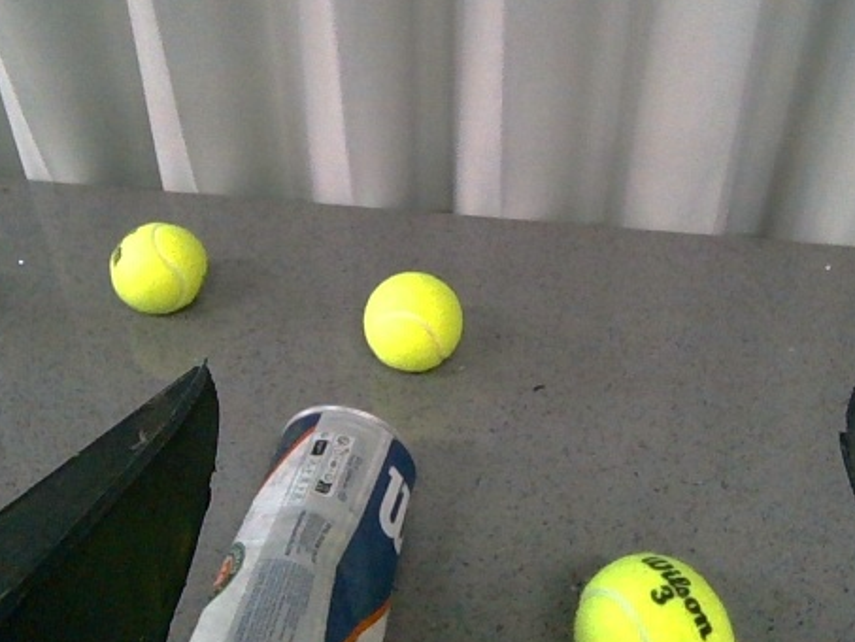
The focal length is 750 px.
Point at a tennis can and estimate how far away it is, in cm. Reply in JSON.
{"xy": [302, 584], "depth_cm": 30.8}
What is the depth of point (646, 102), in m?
0.657
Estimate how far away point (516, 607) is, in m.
0.376
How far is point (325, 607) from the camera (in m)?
0.312
